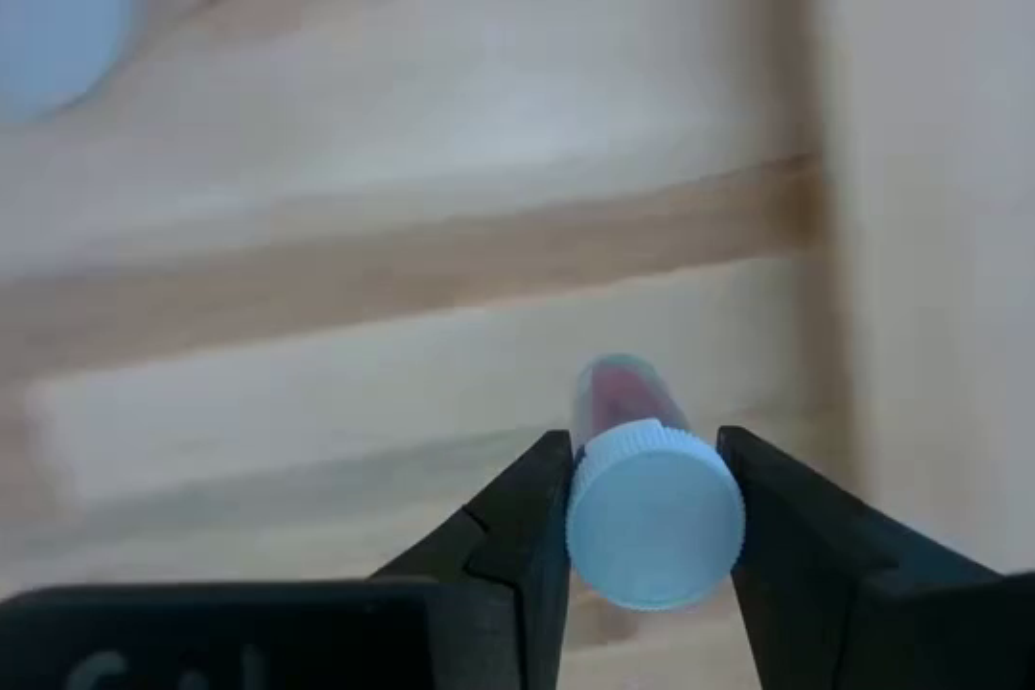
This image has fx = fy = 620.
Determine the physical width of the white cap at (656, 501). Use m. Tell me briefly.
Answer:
Side to side, the width of the white cap at (656, 501) is about 0.025 metres.
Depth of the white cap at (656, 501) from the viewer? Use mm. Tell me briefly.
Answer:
Relative to the camera, the white cap at (656, 501) sits at a depth of 86 millimetres.
